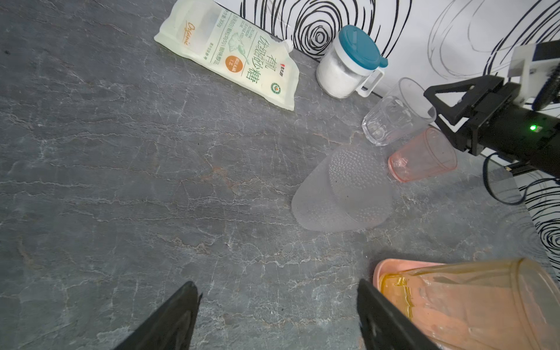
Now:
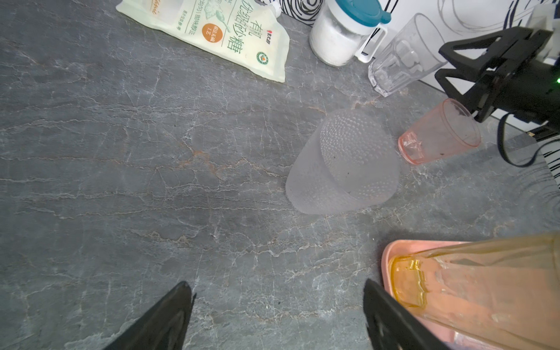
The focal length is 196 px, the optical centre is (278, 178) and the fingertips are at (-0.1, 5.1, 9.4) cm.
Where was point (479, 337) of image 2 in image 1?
[458, 347]
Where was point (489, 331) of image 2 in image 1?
[465, 343]
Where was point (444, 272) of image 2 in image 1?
[428, 288]
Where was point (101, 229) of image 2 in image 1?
[132, 232]
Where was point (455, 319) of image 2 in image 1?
[436, 332]
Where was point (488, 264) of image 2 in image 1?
[463, 283]
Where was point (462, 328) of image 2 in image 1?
[443, 340]
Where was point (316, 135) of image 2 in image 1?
[325, 164]
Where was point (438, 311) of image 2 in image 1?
[422, 324]
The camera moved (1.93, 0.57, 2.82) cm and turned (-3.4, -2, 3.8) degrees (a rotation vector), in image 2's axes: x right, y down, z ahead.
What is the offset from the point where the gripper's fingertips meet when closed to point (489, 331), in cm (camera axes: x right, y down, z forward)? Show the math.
Same point in image 1: (465, 343)
Lens distortion: small, but non-square pixels can throw off triangulation
Depth by eye ≈ 14.7 cm
Right of the camera ≈ 15.9 cm
Down from the camera ≈ 10.8 cm
From the fingertips = (right, down, depth) − fingertips = (15.9, 10.8, 14.7) − (-0.1, 5.1, 9.4) = (16.0, 5.7, 5.3) cm
Between the fingers? no
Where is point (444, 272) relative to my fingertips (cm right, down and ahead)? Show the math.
Same point in image 1: (428, 288)
Lens distortion: small
Corrected for the turn = (428, 288) rotated by (3.4, 2, -3.8) degrees = (441, 266)
Disparity in y = 266 − 272 = -6 px, too small to triangulate
Depth by eye ≈ 17.9 cm
Right of the camera ≈ 15.3 cm
Down from the camera ≈ 8.0 cm
From the fingertips = (right, down, depth) − fingertips = (15.3, 8.0, 17.9) − (-0.1, 5.1, 9.4) = (15.4, 2.9, 8.5) cm
Between the fingers? no
